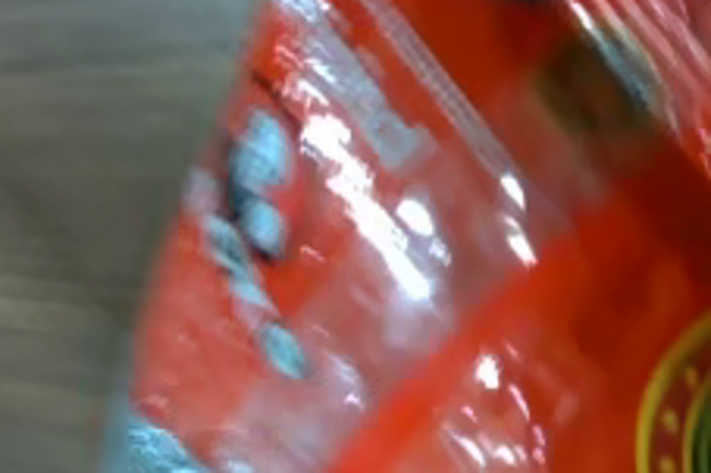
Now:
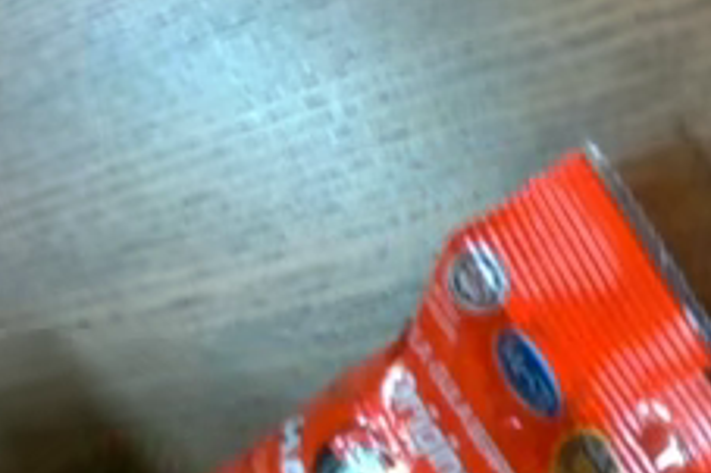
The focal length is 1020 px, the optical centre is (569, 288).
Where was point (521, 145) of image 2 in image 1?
out of view
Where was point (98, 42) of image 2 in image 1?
out of view
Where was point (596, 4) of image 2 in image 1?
out of view
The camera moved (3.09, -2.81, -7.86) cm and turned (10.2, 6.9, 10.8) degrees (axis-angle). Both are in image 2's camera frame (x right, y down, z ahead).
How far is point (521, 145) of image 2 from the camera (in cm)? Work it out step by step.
In image 1: out of view, so can't triangulate
Estimated depth ≈ 17.0 cm
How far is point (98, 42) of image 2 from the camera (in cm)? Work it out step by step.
In image 1: out of view, so can't triangulate
Estimated depth ≈ 19.5 cm
